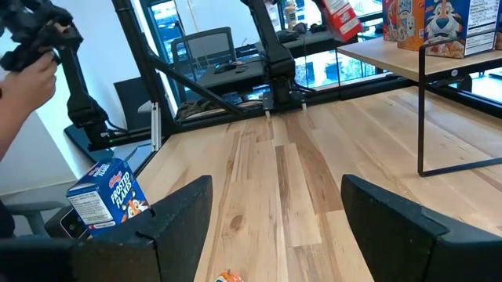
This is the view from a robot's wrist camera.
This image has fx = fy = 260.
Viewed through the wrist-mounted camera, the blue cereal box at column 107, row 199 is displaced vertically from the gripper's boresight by 0.113 m down.
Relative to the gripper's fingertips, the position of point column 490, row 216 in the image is lower.
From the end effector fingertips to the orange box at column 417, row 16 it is 0.438 m.
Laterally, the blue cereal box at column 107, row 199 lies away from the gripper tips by 0.187 m left.
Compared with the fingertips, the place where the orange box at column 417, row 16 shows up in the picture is higher.
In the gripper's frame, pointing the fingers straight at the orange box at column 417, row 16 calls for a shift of 0.245 m right and 0.100 m up.
